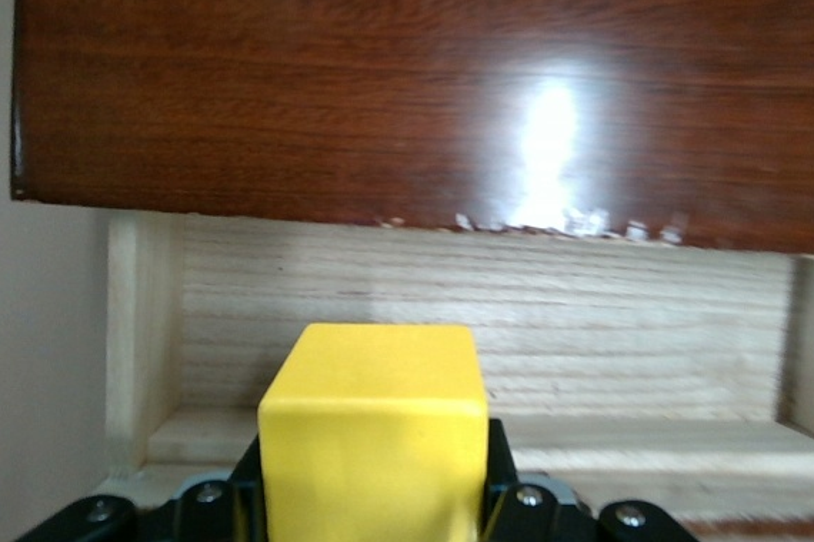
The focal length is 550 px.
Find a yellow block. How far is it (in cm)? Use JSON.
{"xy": [374, 408], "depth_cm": 11.6}
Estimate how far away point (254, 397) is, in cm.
25.3
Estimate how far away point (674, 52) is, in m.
0.172
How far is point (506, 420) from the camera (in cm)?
25.8
